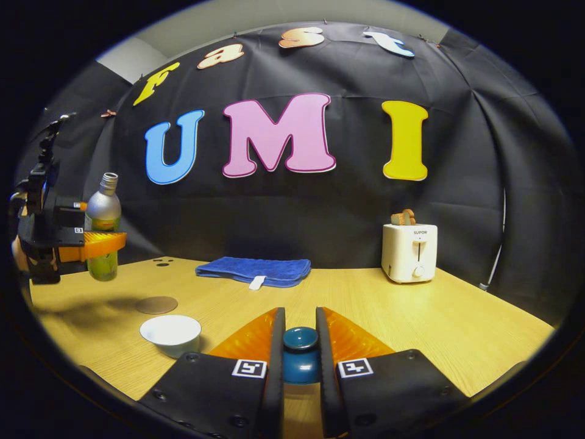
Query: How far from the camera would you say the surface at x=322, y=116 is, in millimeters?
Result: ~545 millimeters
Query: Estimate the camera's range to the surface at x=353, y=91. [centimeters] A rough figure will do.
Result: ~50 centimeters
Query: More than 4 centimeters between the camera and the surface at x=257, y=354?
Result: Yes
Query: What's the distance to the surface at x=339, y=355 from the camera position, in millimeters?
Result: ~71 millimeters
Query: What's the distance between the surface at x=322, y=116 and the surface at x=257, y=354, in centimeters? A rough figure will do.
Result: ~66 centimeters
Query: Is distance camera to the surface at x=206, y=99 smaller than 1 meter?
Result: Yes
